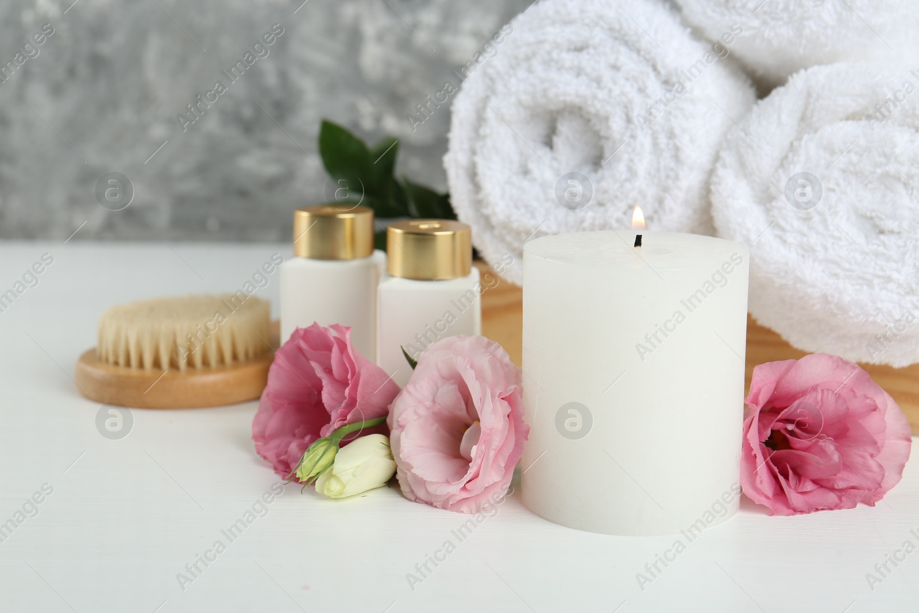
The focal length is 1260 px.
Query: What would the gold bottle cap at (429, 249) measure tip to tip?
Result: 3.1 centimetres
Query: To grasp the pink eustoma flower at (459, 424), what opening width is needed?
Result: 4.5 centimetres
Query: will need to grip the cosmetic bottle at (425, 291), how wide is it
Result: 3.7 centimetres
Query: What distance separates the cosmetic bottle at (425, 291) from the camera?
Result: 46.4 centimetres
